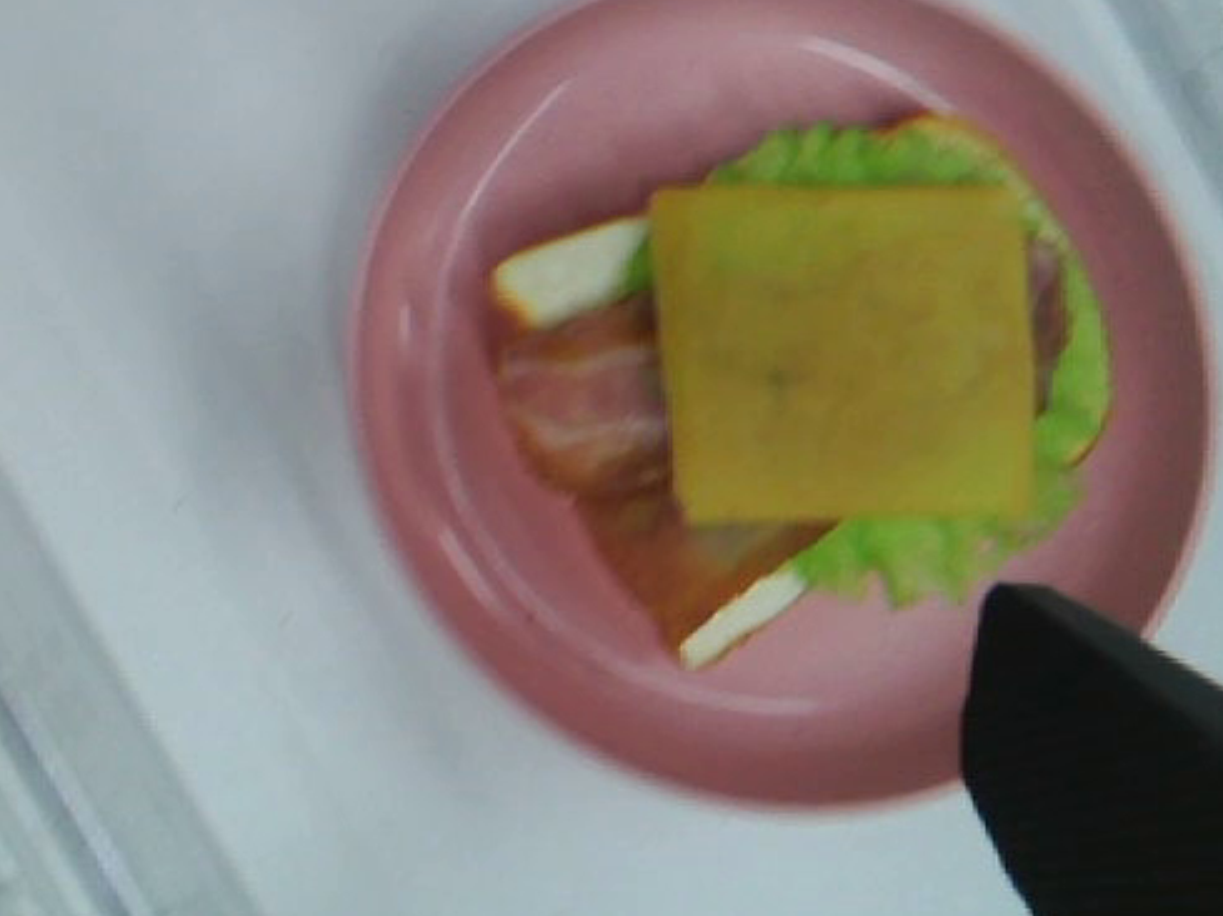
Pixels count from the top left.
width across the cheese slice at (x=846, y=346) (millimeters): 86
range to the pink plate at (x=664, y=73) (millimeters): 313
